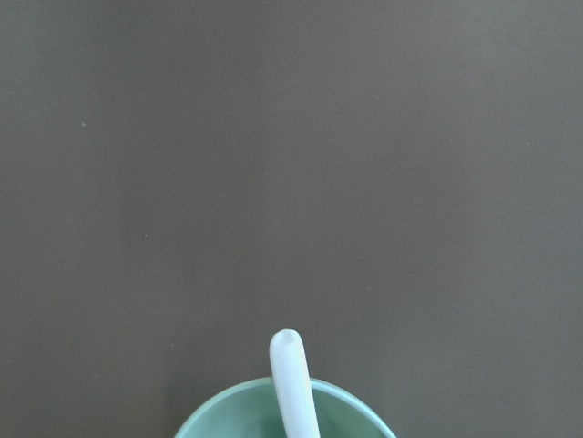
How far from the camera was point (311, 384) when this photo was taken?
0.208 meters

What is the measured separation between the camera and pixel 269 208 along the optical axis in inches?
10.93

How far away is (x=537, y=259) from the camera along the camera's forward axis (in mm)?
245

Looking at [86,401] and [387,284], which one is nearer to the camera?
[387,284]

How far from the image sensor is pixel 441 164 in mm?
261

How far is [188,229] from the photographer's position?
0.939 feet

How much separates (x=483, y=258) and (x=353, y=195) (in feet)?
0.281

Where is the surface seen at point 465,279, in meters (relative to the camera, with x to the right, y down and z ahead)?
(0.103, 0.037, 0.251)

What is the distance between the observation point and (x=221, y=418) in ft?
0.753

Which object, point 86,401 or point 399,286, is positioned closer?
point 399,286

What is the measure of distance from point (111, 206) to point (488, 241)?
25.1 centimetres

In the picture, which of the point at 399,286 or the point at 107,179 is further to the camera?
the point at 107,179

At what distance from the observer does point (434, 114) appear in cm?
26.4

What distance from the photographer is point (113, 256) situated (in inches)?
11.58

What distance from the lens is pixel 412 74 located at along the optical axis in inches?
10.61

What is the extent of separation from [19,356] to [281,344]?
0.643ft

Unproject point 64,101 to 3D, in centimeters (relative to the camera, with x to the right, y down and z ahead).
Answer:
(-17.1, -8.7, 31.4)

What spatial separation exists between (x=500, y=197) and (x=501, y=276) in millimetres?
47

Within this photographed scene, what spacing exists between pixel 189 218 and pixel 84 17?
0.587 feet

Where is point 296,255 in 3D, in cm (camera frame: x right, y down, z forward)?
(0.2, 2.4, 27.1)

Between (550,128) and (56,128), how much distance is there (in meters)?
0.337
